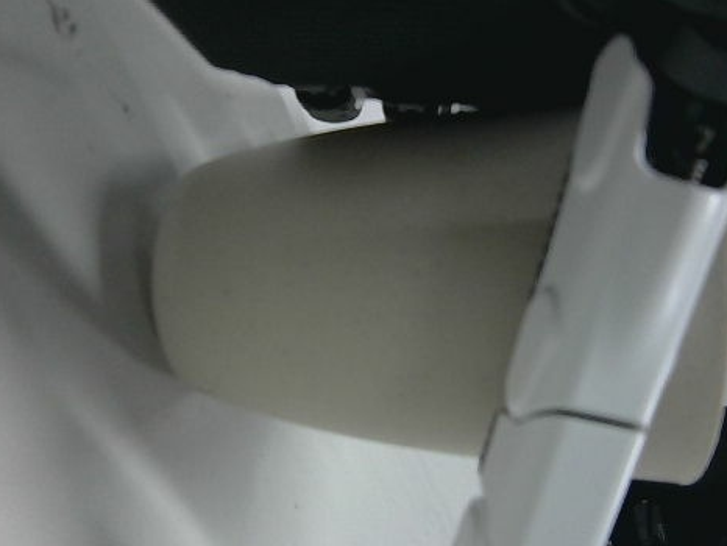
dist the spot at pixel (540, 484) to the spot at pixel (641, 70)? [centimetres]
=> They're about 4.8 centimetres apart.
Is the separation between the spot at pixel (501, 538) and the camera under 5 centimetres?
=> No.
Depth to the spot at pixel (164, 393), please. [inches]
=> It's 6.3 inches away.
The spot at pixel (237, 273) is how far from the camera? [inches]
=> 5.1 inches, roughly.
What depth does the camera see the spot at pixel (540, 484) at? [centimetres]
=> It's 8.4 centimetres away.
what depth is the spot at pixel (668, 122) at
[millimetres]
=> Estimated at 68 millimetres.
